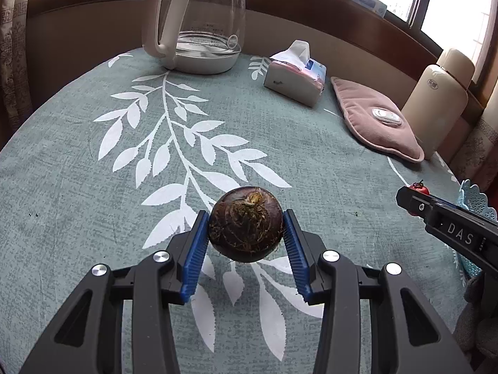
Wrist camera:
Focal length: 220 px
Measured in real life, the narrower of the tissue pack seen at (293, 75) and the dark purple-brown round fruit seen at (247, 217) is the dark purple-brown round fruit.
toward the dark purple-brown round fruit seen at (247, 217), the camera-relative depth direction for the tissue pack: closer
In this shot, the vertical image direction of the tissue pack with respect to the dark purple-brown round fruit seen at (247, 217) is up.
